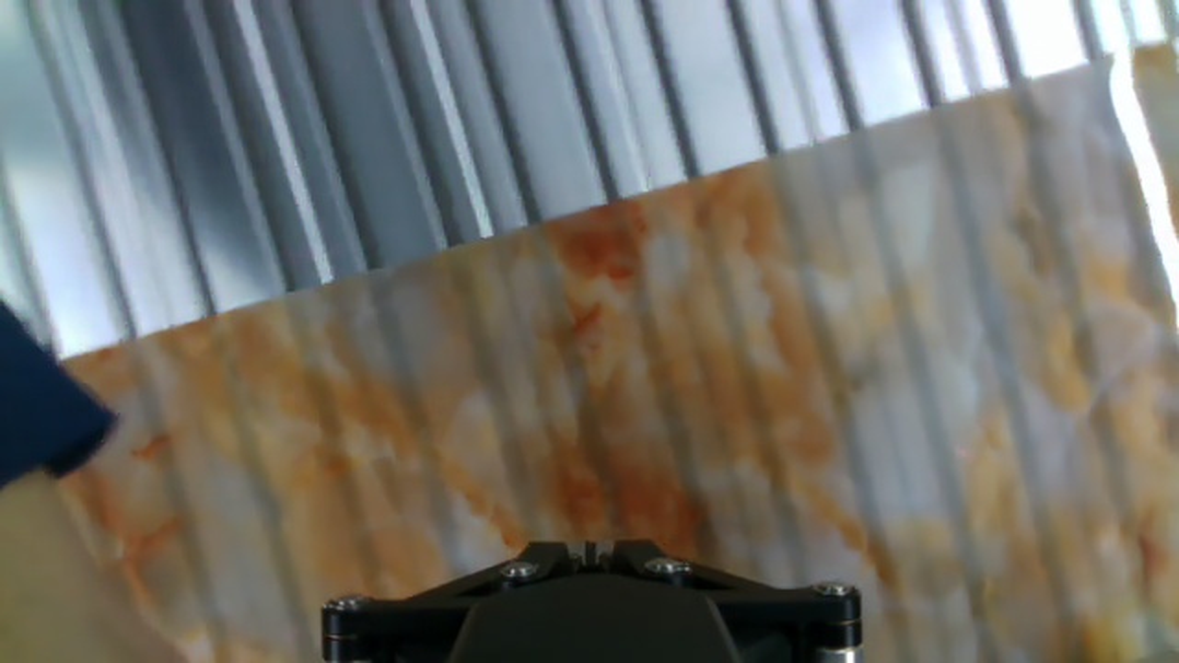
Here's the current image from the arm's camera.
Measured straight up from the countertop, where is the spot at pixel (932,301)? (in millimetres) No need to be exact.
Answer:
0 mm.
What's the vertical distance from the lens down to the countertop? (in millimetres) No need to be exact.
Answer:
395 mm.
